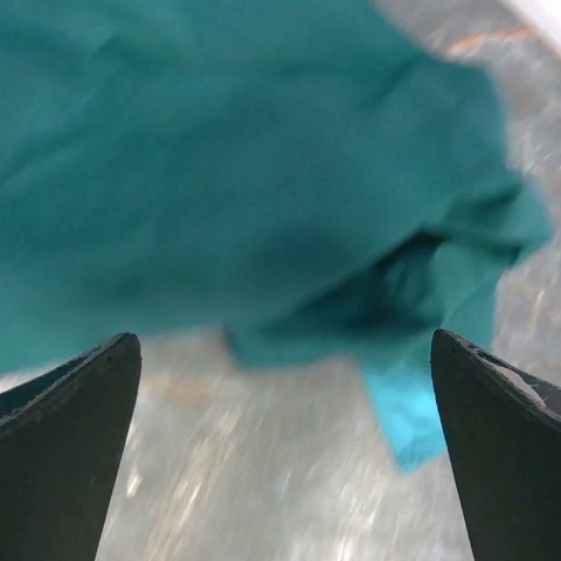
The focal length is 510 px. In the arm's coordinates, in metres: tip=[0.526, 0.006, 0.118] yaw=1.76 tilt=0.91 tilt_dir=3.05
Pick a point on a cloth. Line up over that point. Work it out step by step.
Cloth: at (156, 166)
Where the gripper would land: (219, 318)
Gap right in the picture ≈ -0.028 m
Gap up in the picture ≈ 0.071 m
Picture right, in the arm's axes = (cos(yaw), sin(yaw)) = (cos(1.76), sin(1.76)) = (-0.188, 0.982)
Picture up, in the arm's axes = (-sin(yaw), cos(yaw)) = (-0.982, -0.188)
Move = gap right × picture right + gap up × picture up = -0.028 × (-0.188, 0.982) + 0.071 × (-0.982, -0.188) = (-0.064, -0.041) m
New position = tip + move = (0.526, 0.006) + (-0.064, -0.041) = (0.462, -0.035) m
Distance to move = √((-0.064)² + (-0.041)²) = 0.076 m
Lined up already (within 0.02 m)? 0.076 ≥ 0.02, so no
